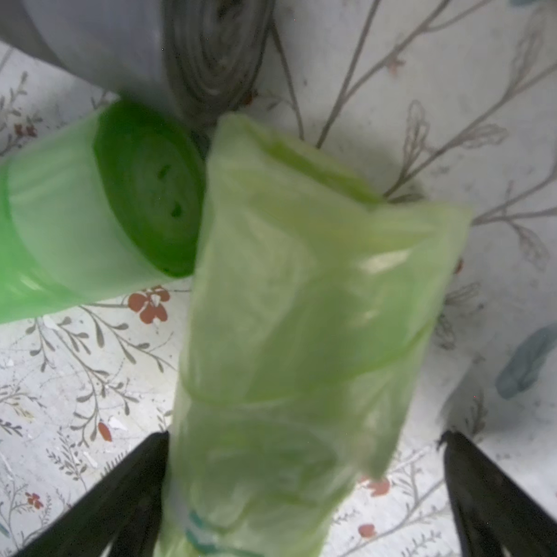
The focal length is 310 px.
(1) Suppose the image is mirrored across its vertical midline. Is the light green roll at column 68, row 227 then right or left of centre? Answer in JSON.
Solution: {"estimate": "right"}
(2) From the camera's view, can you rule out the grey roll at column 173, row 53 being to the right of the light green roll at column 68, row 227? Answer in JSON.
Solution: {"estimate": "no"}
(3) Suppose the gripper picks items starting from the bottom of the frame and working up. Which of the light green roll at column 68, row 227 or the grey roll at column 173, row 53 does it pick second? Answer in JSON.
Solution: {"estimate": "the grey roll"}
